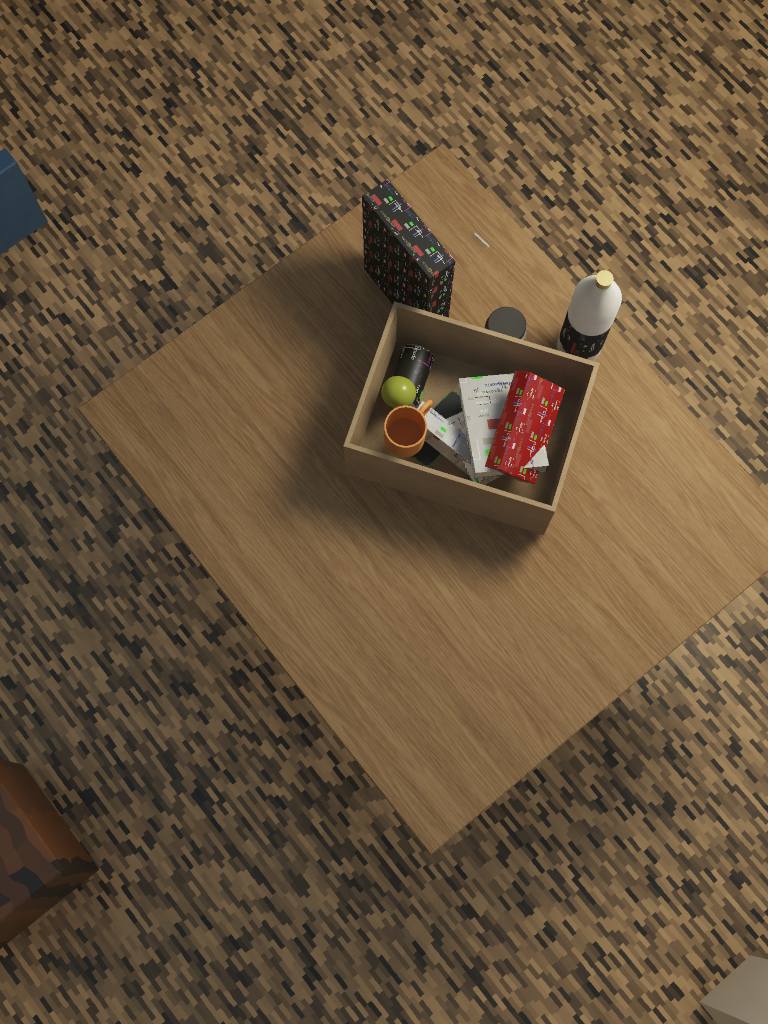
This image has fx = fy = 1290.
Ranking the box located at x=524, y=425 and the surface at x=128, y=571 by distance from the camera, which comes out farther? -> surface at x=128, y=571
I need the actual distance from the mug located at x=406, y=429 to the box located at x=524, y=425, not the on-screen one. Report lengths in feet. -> 0.7
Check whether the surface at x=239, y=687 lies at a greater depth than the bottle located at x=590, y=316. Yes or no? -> Yes
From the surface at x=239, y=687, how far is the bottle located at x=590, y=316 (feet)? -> 4.6
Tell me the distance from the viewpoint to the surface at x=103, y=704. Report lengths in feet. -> 10.5
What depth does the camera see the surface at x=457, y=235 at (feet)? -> 8.7
